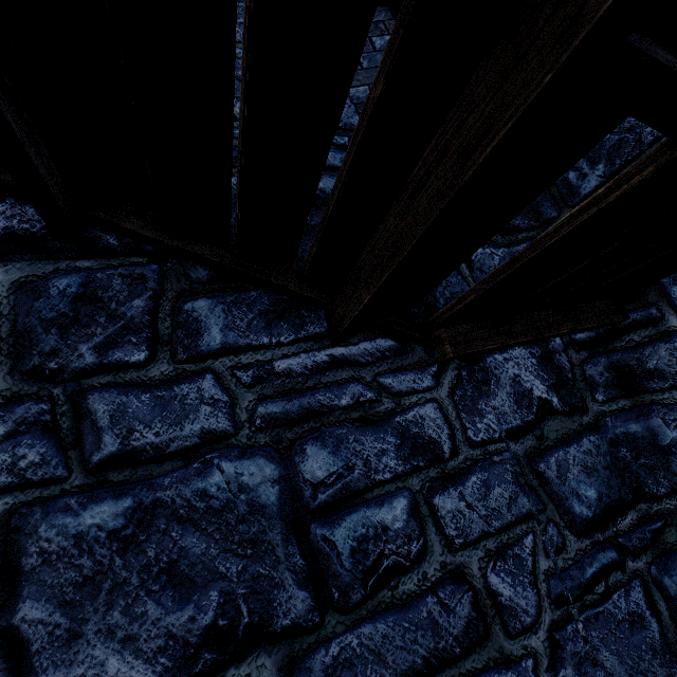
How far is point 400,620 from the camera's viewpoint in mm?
1572

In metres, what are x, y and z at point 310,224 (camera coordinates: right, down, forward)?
(-0.19, -0.75, 2.24)

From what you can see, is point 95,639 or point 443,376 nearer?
point 95,639

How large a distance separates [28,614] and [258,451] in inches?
37.7

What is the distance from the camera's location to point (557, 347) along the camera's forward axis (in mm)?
2527

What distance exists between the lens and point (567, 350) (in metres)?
2.53

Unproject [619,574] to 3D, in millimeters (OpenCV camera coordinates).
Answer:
(1659, 1397, 2000)

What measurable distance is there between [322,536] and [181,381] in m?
1.01

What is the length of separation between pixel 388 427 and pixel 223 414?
2.91ft

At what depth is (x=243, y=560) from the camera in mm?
1475

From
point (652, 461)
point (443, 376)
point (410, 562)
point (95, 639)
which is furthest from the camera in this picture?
point (652, 461)

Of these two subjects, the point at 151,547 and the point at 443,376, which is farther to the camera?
the point at 443,376

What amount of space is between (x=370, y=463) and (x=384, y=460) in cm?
8

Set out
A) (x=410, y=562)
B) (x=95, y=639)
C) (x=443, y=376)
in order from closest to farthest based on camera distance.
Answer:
(x=95, y=639)
(x=410, y=562)
(x=443, y=376)

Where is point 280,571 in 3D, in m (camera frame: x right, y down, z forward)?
(-0.26, 1.03, 1.50)

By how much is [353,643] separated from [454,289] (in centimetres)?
208

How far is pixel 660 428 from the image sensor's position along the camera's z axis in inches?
90.4

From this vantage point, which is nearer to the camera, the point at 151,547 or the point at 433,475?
the point at 151,547

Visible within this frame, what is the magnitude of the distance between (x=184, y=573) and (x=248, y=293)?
52.9 inches

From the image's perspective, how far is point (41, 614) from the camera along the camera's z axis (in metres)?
1.23

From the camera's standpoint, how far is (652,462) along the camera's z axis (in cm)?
228

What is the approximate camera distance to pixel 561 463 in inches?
85.0

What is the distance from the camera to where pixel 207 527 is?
58.2 inches
